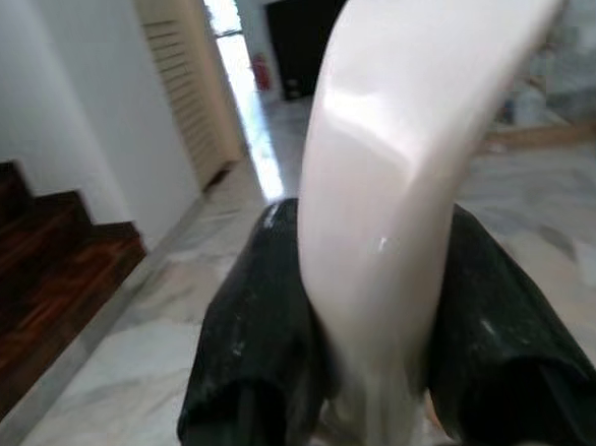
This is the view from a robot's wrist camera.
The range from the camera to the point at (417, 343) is 6.6 cm.
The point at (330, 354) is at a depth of 6.7 cm.
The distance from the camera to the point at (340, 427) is 7.2 cm.
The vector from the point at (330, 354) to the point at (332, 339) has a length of 0.3 cm.
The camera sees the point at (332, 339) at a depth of 6.5 cm.
